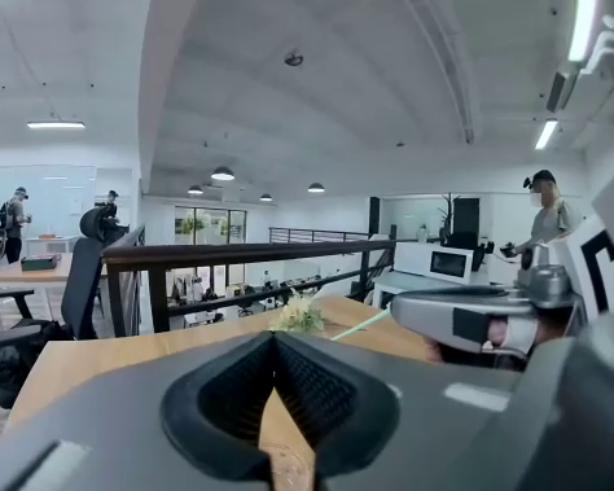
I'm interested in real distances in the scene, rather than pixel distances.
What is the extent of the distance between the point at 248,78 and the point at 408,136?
4128 millimetres

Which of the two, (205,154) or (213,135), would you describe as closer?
(213,135)

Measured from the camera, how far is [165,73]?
862 mm

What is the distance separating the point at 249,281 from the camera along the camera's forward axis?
8.251 m

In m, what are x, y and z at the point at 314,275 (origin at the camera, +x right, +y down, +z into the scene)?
(0.283, 1.145, 7.478)

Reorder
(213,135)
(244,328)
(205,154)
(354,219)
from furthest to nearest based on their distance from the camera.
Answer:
(354,219) → (205,154) → (213,135) → (244,328)

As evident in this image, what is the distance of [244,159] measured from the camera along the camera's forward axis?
231.77 inches

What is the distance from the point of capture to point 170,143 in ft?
13.685

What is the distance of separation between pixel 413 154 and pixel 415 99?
209.9cm

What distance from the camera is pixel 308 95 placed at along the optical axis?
3.145 m

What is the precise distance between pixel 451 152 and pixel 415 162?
1005mm

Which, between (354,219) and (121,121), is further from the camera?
(354,219)

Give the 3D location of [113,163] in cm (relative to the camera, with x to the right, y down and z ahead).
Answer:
(-434.8, -188.7, 294.6)

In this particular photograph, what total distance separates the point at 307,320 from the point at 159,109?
212.9cm

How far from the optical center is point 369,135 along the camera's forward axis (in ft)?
15.296

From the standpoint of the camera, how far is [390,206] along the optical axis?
6296 mm

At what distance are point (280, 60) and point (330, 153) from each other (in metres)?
3.773

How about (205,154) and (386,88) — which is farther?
(205,154)

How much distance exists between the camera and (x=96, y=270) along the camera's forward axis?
513 millimetres

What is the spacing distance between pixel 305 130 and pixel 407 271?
4307 mm

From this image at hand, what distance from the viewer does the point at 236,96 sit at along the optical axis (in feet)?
9.785

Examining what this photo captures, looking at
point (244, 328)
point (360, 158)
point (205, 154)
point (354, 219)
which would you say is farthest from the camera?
point (354, 219)

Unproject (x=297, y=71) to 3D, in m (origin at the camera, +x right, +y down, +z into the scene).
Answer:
(-0.064, -2.799, 2.518)
